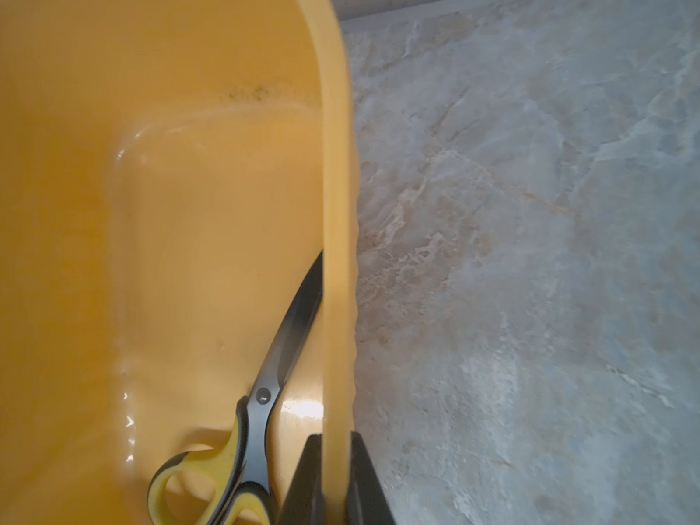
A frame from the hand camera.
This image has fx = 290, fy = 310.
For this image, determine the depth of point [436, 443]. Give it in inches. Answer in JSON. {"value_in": 5.8}
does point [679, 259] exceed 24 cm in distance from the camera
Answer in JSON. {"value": false}
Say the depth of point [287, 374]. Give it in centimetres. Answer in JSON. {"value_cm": 14.2}
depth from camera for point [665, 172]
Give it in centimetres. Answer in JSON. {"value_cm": 14.8}
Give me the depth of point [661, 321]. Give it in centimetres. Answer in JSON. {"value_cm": 13.8}
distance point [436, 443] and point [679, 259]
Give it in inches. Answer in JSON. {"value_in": 5.3}
